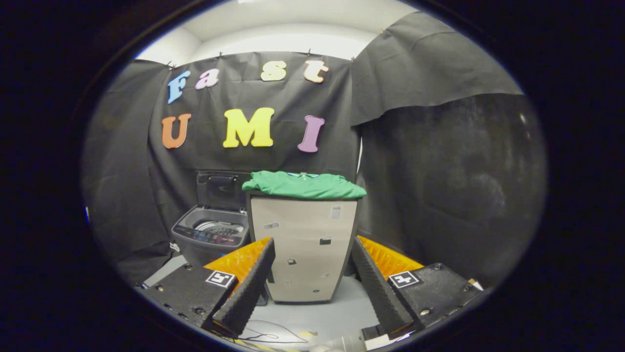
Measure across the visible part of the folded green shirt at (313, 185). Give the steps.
Actual size ~ 39.4 cm
Edges: (244, 182), (364, 188)
Apparent size = sqrt((364 - 244)**2 + (188 - 182)**2) = 120 px
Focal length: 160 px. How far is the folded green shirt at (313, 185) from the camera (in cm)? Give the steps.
Distance from the camera = focal length * actual size / apparent size = 160 * 39.4 / 120 = 52.5 cm
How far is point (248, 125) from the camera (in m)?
0.91
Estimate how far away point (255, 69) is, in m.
0.80
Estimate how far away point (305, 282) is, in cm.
57.0
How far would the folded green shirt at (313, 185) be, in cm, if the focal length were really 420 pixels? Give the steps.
Distance from the camera = focal length * actual size / apparent size = 420 * 39.4 / 120 = 137.9 cm
